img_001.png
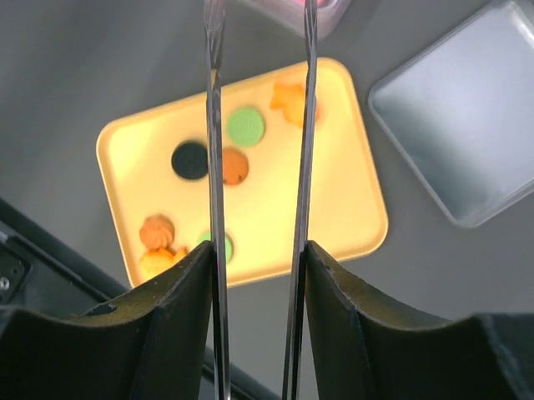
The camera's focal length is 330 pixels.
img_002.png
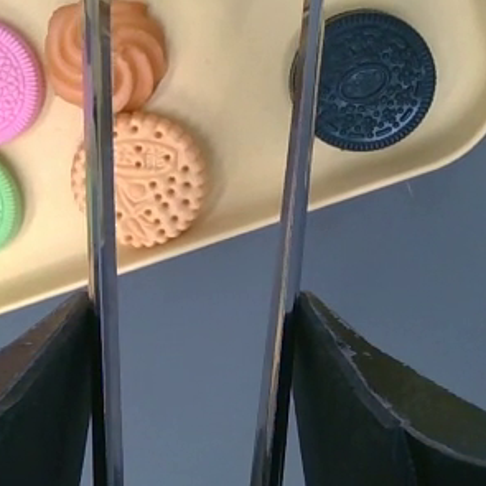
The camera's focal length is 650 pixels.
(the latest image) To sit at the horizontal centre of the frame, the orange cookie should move right.
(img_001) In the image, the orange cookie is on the left.
